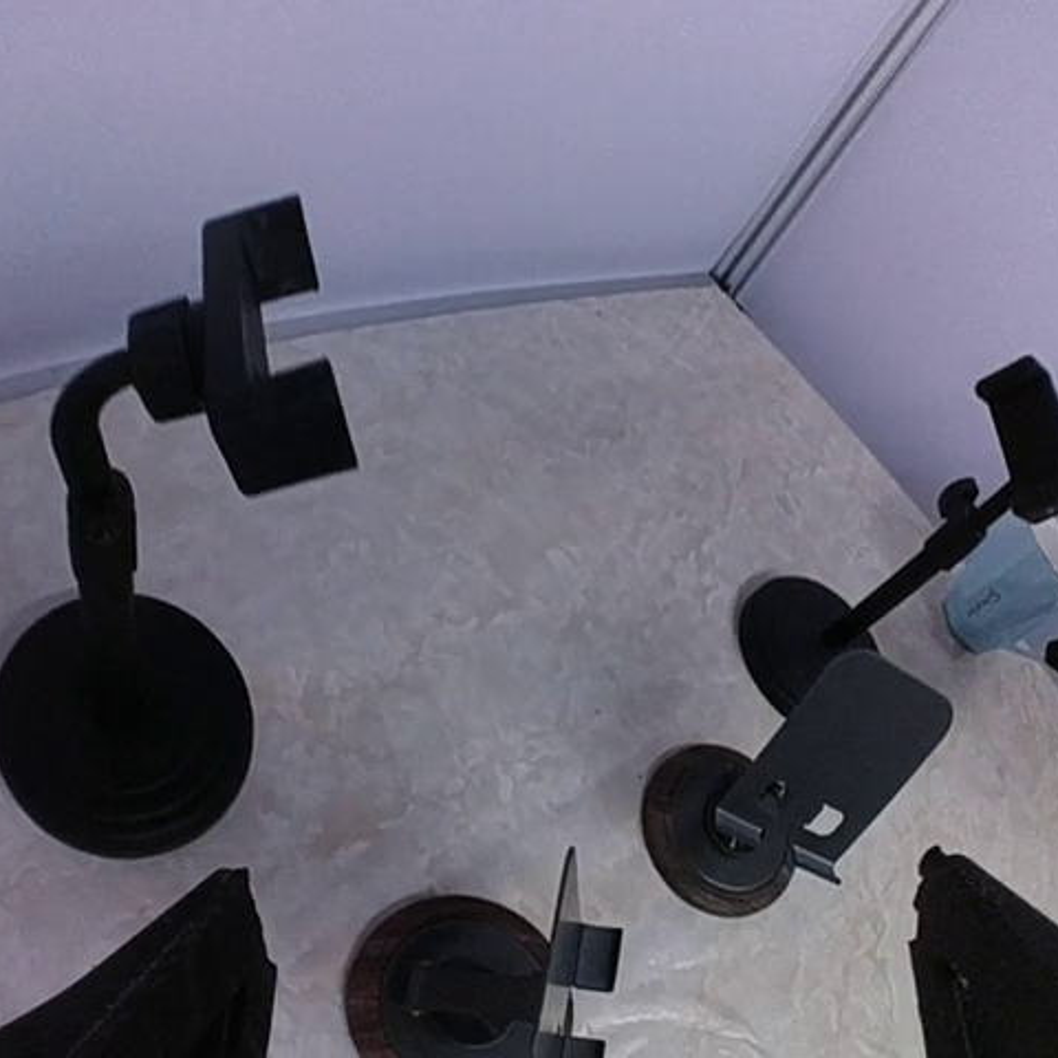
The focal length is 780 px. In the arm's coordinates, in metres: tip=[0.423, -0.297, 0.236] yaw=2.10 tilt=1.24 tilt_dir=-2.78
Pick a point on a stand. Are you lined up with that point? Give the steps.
Stand: pixel (120, 704)
Spot straight below the gripper: (332, 1028)
Error right in the image ≈ -0.103 m
Error up in the image ≈ 0.097 m
Image right, in the arm's axes = (cos(yaw), sin(yaw)) = (cos(2.10), sin(2.10)) = (-0.505, 0.863)
Image up, in the arm's axes = (-sin(yaw), cos(yaw)) = (-0.863, -0.505)
Move = error right × image right + error up × image up = -0.103 × (-0.505, 0.863) + 0.097 × (-0.863, -0.505) = (-0.032, -0.138) m
Target = tip + move = (0.423, -0.297) + (-0.032, -0.138) = (0.391, -0.435) m
Distance to move = √((-0.032)² + (-0.138)²) = 0.142 m
Lined up (within 0.02 m)? 0.142 ≥ 0.02, so no
